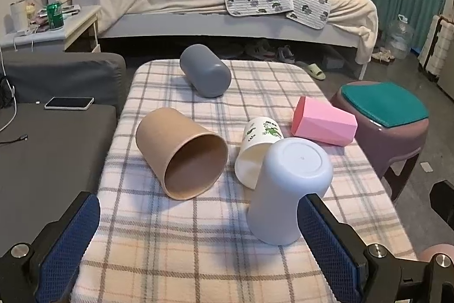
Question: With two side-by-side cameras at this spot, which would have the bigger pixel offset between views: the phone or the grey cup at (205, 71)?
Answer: the grey cup

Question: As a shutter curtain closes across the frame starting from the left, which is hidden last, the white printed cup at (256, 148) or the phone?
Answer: the white printed cup

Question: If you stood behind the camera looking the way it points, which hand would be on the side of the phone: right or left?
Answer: left

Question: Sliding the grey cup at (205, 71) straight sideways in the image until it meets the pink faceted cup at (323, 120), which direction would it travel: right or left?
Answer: right

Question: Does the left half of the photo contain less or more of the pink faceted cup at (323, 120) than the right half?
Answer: less

